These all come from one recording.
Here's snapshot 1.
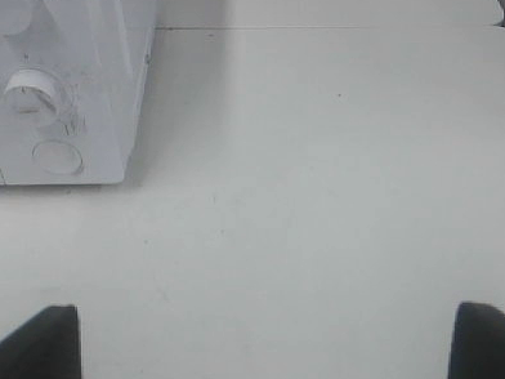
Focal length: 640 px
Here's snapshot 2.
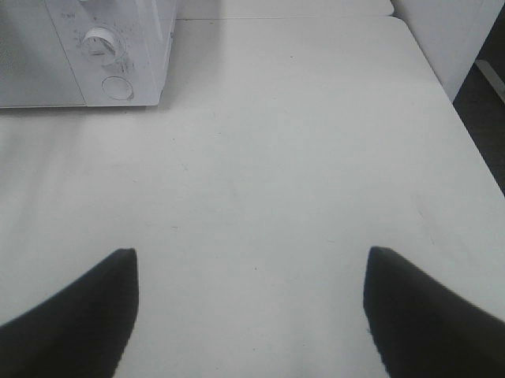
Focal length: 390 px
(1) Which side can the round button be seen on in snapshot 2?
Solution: left
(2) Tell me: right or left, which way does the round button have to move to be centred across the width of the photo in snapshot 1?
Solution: right
